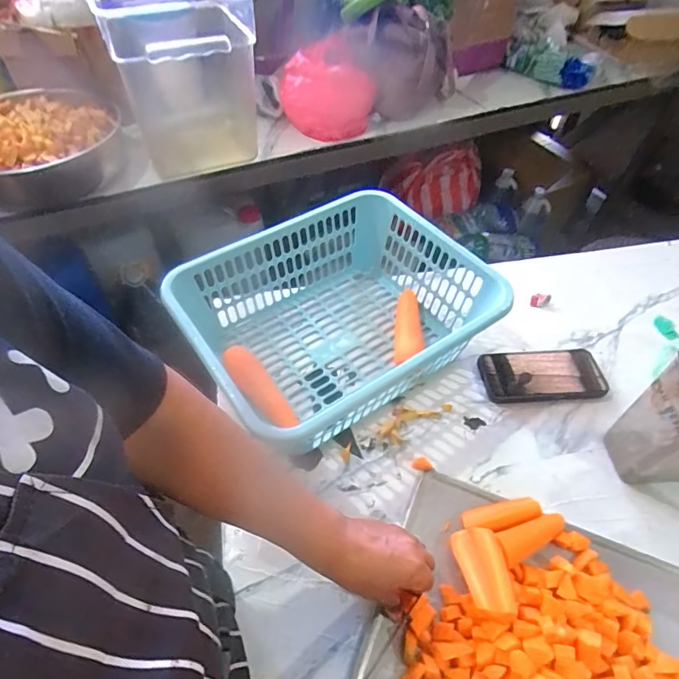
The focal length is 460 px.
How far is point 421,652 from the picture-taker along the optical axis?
0.438 meters

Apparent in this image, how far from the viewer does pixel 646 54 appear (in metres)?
1.516

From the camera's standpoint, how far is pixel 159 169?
3.368 ft

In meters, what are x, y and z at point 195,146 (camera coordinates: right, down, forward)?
(-0.333, -0.443, 1.059)

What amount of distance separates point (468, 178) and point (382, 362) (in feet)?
4.474

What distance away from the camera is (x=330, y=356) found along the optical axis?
2.241 ft

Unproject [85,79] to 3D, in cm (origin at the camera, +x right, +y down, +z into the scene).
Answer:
(-56.1, -57.2, 101.0)

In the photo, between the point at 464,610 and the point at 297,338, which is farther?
the point at 297,338

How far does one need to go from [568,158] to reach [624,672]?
2.262m

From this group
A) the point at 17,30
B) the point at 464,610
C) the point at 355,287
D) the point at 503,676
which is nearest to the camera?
the point at 503,676

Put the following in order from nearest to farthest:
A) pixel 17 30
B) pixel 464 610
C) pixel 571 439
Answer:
pixel 464 610
pixel 571 439
pixel 17 30

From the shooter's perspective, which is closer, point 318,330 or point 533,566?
point 533,566

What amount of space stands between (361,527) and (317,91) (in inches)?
39.81

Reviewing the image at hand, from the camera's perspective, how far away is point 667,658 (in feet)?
1.437

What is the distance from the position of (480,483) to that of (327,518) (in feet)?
0.777

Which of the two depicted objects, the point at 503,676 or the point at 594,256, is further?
the point at 594,256

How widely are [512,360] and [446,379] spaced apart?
107mm

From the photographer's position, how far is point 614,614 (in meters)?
0.459

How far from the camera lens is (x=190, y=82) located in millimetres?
1210

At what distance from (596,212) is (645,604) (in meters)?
2.239

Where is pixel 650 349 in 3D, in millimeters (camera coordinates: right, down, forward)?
(500, 17, 745)

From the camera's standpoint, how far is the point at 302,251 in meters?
0.726

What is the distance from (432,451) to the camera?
587 mm
